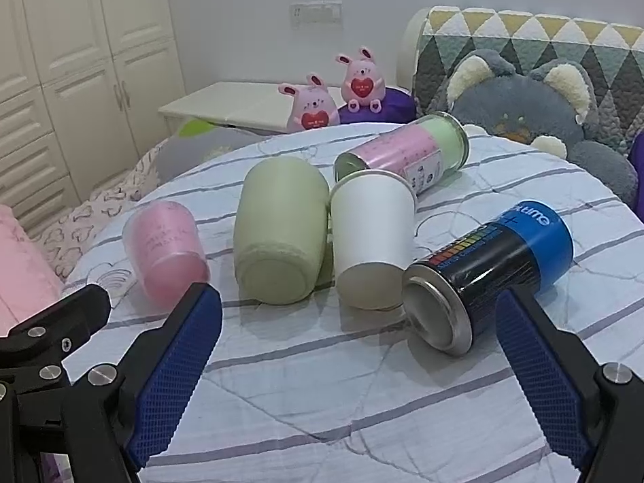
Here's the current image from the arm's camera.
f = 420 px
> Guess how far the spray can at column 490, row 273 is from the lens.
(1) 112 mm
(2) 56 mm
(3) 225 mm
3
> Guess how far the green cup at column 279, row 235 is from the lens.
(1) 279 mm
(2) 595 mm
1
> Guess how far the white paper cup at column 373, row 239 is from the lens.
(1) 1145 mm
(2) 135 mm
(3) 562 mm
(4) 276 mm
4
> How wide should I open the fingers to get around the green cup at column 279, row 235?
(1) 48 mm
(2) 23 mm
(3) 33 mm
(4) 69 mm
4
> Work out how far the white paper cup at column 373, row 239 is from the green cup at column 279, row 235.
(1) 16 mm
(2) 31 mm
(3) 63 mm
3
